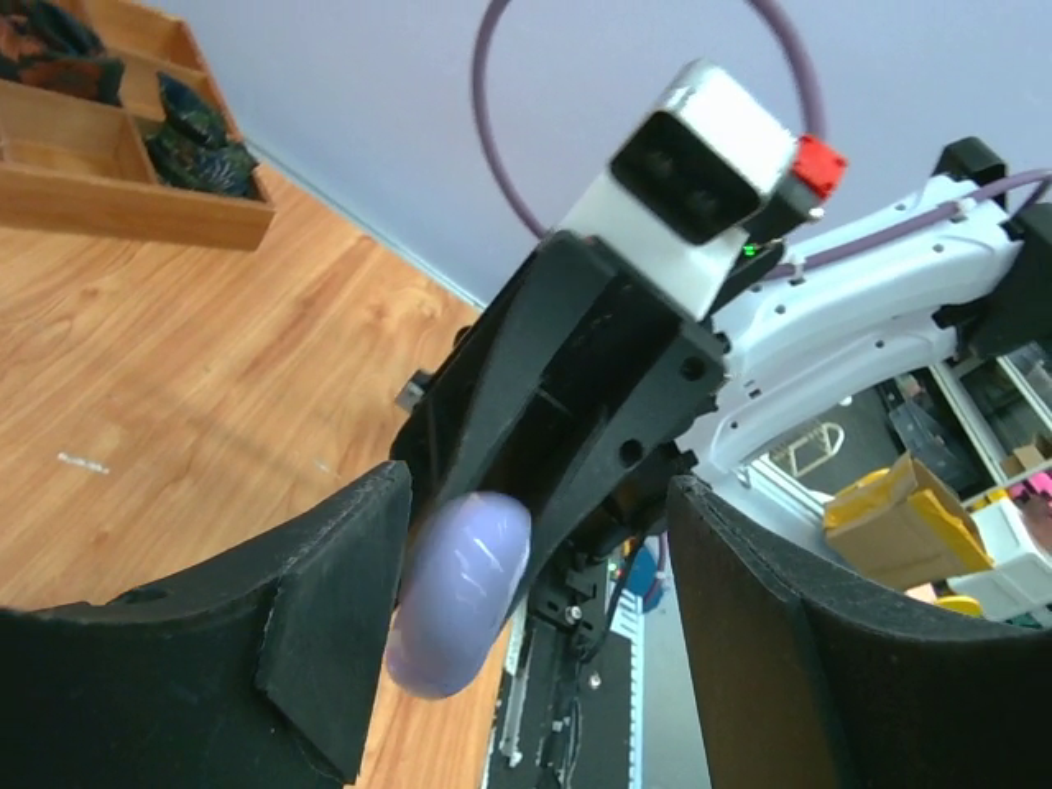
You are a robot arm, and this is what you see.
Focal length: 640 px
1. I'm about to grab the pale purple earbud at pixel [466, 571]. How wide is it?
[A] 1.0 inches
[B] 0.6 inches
[A] 1.0 inches
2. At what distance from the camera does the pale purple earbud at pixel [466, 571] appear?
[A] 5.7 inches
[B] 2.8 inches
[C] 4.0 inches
[A] 5.7 inches
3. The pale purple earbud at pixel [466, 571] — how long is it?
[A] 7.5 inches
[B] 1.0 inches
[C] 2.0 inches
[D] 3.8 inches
[C] 2.0 inches
